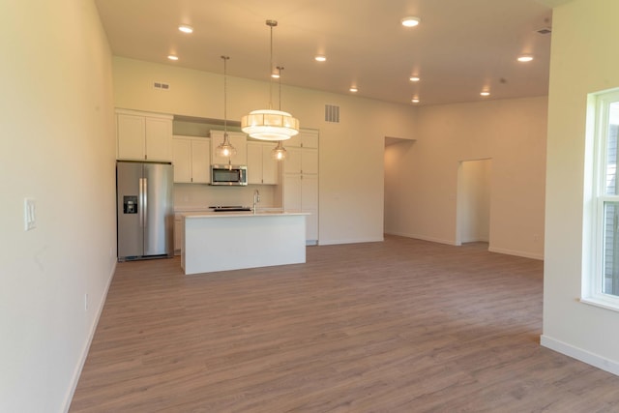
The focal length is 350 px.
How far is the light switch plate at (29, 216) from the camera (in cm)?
152.4
